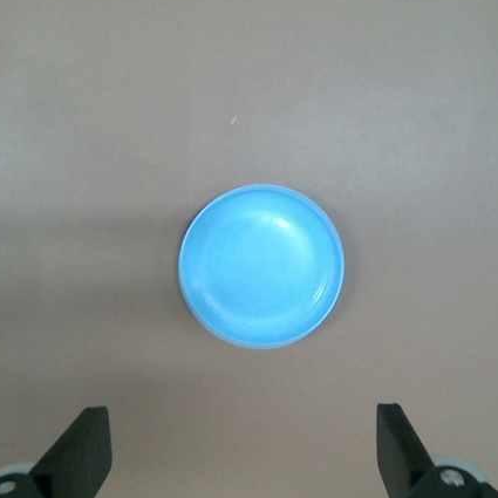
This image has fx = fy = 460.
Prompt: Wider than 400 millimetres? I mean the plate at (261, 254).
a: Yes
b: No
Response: b: No

